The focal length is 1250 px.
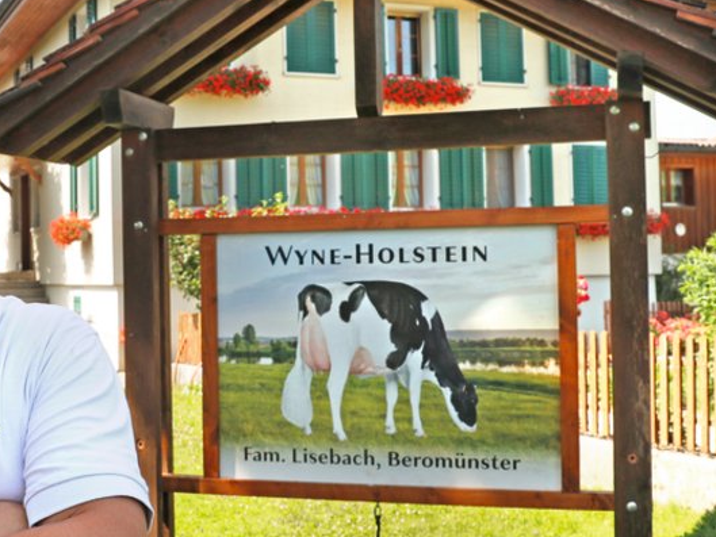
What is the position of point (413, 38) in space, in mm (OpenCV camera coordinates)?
(986, -4184, 22876)

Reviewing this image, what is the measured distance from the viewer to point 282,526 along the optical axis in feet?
33.2

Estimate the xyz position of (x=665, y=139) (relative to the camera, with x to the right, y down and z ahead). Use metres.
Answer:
(8.55, -3.64, 36.39)

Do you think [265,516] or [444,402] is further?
[265,516]

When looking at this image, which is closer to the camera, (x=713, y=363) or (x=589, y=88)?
(x=713, y=363)

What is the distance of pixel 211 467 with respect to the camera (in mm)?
5368

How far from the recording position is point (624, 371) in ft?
15.9

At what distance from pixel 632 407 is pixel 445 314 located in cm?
80

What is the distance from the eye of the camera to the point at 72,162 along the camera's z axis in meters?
5.87

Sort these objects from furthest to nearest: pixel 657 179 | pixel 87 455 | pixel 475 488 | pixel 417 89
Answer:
pixel 657 179
pixel 417 89
pixel 475 488
pixel 87 455

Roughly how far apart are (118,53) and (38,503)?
3.47 m

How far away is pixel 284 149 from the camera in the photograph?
208 inches

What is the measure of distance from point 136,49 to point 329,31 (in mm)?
16593

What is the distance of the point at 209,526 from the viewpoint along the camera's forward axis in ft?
32.8

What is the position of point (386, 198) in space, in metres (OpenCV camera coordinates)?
(0.45, -1.17, 20.85)

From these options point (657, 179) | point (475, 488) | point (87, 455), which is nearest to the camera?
point (87, 455)

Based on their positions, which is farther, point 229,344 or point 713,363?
point 713,363

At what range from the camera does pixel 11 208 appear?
27606mm

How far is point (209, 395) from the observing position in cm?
534

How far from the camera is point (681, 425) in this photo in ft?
37.6

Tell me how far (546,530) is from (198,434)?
4.32 m

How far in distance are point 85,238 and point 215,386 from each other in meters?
16.2

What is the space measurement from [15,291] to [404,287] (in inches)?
783
